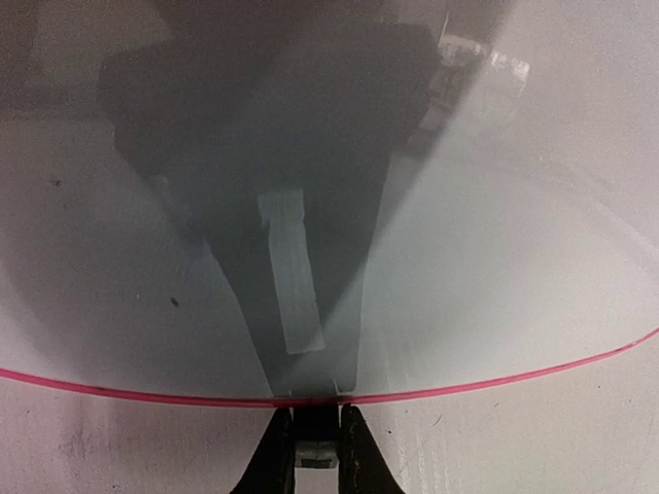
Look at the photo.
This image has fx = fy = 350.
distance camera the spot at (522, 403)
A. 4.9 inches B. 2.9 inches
A.
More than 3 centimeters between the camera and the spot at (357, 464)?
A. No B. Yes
B.
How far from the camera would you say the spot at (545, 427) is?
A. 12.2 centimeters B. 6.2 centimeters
A.
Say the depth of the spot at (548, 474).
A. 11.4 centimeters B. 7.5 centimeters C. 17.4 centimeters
A.
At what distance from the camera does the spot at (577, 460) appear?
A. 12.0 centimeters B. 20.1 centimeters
A.
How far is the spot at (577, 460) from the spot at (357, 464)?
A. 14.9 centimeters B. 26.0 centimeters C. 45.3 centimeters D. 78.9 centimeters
A.
